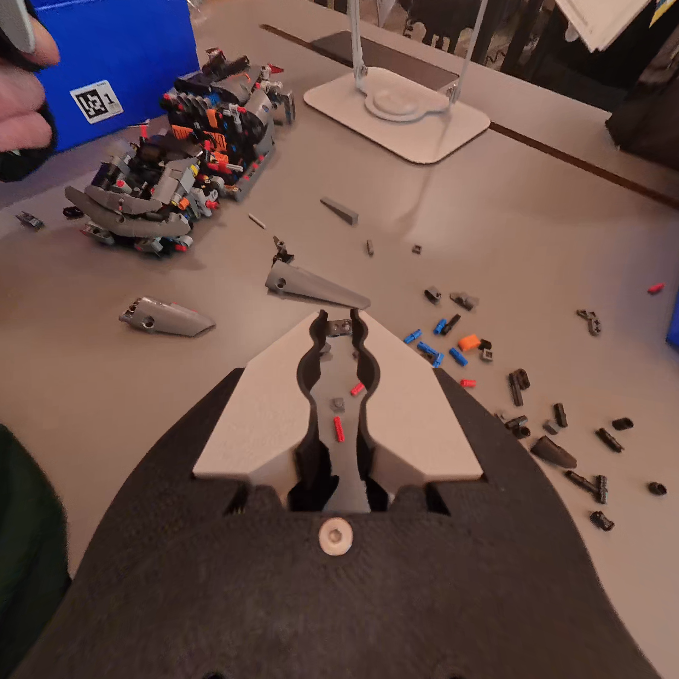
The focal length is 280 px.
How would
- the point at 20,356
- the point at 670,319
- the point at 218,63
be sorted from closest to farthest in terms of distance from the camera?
the point at 20,356
the point at 670,319
the point at 218,63

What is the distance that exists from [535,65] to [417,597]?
1.42 meters

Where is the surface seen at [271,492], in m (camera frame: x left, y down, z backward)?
(0.014, 0.032, -0.059)

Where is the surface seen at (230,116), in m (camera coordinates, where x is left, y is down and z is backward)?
(0.112, -0.228, -0.292)

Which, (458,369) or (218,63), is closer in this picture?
(458,369)

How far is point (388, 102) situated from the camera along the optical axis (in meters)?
0.38

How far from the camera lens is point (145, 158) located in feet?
0.86

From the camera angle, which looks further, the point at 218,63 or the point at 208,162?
the point at 218,63

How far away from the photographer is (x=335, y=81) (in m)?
0.43

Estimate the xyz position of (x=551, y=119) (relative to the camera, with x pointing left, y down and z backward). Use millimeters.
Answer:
(-301, -312, -403)

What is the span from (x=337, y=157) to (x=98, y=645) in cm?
39.7

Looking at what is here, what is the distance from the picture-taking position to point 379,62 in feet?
1.55

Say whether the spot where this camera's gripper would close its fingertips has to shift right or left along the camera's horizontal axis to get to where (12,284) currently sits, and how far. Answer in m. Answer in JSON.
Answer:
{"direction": "left", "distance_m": 0.269}

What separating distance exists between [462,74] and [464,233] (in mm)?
227

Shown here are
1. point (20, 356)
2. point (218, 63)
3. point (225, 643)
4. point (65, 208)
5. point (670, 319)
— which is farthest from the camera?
point (218, 63)

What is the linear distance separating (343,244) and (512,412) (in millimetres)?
198

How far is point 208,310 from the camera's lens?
23.0cm

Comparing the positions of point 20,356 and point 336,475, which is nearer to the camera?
point 336,475

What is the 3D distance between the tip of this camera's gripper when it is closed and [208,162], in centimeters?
22.7

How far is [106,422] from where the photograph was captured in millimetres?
186

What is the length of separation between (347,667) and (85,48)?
0.48m

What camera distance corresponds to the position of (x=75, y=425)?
0.18m

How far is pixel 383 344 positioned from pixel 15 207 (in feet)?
1.29

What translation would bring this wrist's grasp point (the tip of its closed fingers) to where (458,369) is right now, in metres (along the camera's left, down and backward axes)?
(-0.089, 0.038, -0.062)

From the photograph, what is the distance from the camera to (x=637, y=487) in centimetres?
17.9

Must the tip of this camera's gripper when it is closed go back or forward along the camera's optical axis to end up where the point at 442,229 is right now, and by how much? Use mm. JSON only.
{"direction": "forward", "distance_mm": 135}

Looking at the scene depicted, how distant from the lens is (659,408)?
20.5cm
